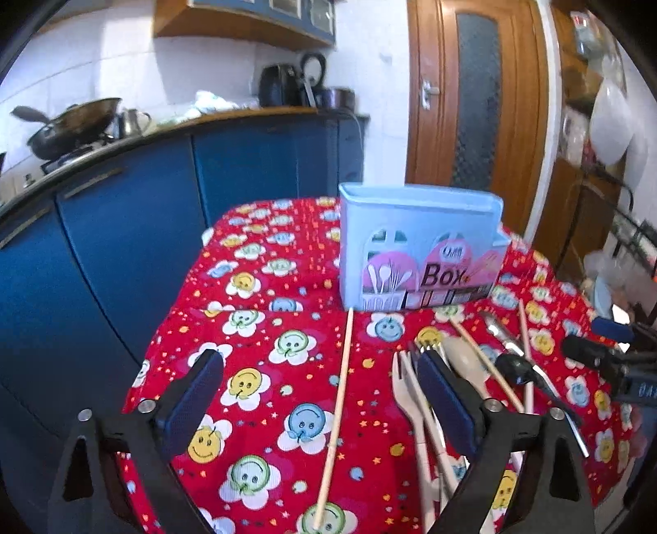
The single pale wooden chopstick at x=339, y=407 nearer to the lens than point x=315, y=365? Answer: Yes.
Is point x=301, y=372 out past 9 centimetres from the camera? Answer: Yes.
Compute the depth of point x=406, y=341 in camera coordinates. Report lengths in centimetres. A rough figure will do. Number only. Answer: 21
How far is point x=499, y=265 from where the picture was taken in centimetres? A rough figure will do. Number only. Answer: 24
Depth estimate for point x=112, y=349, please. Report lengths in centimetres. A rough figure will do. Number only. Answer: 47
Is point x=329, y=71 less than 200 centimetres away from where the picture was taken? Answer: Yes.
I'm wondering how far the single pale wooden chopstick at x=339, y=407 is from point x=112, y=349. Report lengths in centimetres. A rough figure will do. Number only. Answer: 64
